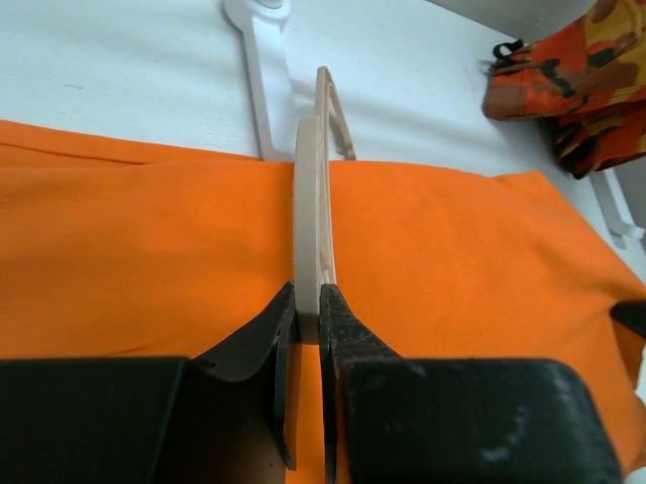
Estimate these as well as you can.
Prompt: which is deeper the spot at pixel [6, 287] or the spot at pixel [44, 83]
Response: spot at pixel [44, 83]

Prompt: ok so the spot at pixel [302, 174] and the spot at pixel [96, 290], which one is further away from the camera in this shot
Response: spot at pixel [96, 290]

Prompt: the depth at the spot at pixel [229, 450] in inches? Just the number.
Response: 2.0

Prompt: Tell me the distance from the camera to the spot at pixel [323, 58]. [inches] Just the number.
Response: 16.2

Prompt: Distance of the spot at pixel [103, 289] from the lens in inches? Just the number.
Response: 8.1

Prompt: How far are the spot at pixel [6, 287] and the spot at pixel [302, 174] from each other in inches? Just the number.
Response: 7.0

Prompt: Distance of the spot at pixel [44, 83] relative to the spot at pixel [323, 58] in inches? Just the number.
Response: 10.0

